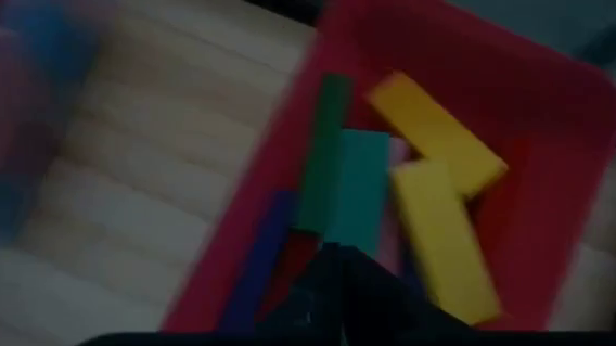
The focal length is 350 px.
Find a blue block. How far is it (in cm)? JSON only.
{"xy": [236, 323], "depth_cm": 16.3}
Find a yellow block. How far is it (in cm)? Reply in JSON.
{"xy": [430, 201], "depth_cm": 15.7}
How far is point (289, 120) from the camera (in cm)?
15.7
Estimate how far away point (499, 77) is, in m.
0.163
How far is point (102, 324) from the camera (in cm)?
18.9
